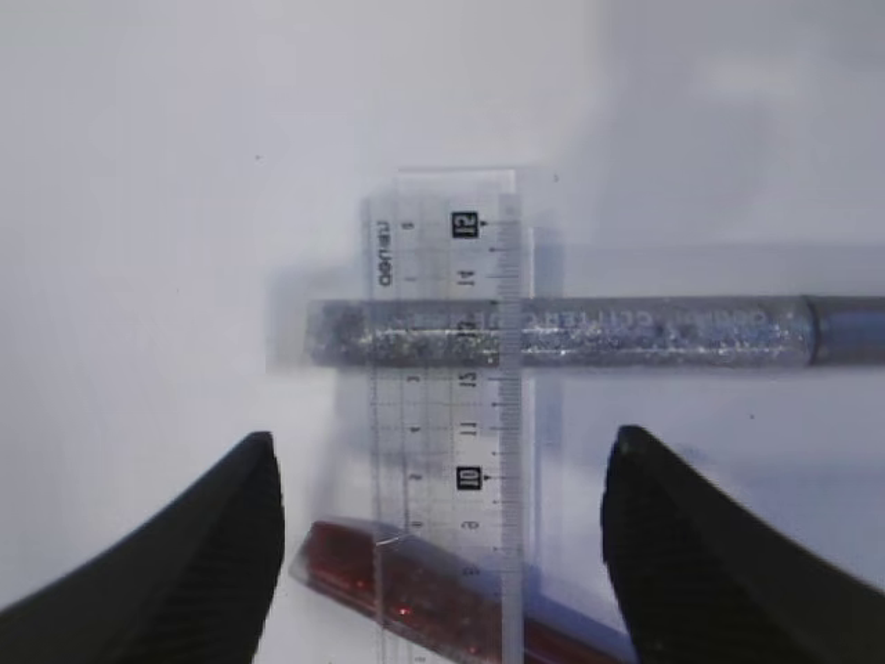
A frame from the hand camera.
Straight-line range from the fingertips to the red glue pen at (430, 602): 4.4 cm.
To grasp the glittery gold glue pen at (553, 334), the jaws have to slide right.
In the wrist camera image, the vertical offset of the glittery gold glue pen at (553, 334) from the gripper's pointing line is 1.4 cm up.
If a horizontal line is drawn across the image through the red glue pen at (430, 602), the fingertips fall above it.
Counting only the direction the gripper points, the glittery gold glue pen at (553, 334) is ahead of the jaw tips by 1.7 cm.
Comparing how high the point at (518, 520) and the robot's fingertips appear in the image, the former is lower.
